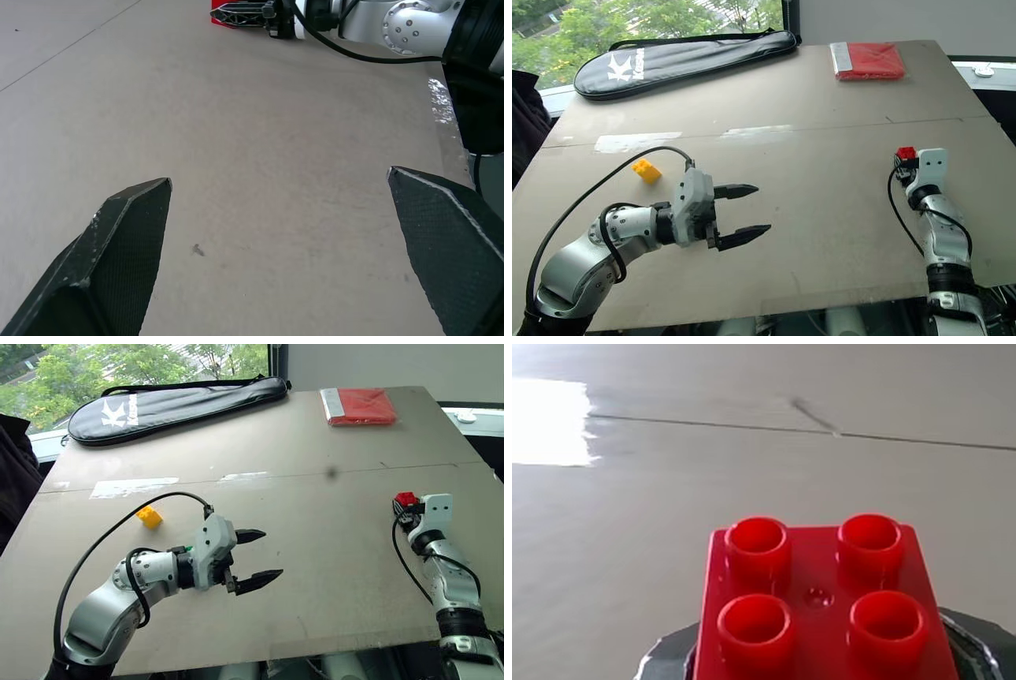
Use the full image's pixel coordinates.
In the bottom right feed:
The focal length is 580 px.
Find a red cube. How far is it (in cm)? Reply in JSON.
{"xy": [816, 676], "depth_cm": 6.7}
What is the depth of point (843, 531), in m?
0.08
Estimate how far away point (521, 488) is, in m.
0.16
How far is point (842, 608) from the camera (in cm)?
7.5
